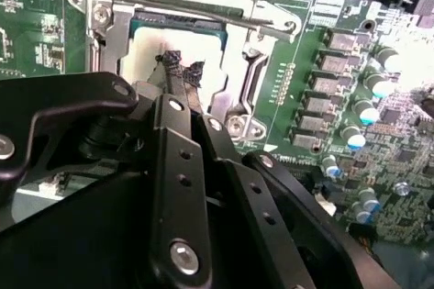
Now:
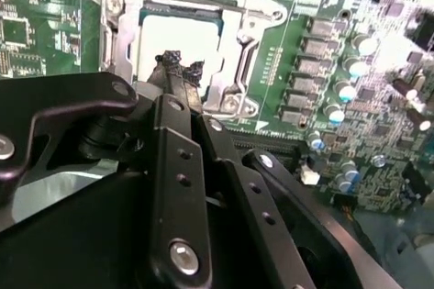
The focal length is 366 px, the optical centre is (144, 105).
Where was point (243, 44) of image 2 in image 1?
[250, 59]
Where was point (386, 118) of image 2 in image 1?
[412, 142]
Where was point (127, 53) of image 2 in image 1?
[116, 69]
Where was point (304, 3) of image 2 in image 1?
[321, 12]
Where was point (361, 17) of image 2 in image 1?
[387, 29]
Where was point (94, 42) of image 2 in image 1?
[79, 56]
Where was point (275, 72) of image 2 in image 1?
[286, 91]
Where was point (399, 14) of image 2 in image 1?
[432, 25]
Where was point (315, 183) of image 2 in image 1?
[330, 213]
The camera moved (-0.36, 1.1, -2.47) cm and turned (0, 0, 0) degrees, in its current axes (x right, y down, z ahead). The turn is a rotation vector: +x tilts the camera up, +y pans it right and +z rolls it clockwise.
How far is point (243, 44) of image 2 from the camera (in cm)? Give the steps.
Same point in image 1: (250, 59)
Lens distortion: small
With the camera's turn undone = (250, 59) rotated by (0, 0, 0) degrees = (250, 59)
Parallax in y = 59 - 44 = 15 px
Pixels from centre = 59 - 105 = -46 px
Depth = (focal length * move down - pixels from centre * move ahead) / parallax = (366 * 1.1 - (-46) * (-2.47)) / 15 = (402.6 - 113.62) / 15 = 288.98 / 15 = 19.3 cm
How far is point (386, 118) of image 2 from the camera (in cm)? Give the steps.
Same point in image 1: (412, 142)
Lens distortion: too large to triangulate
Estimated depth ≈ 20.1 cm
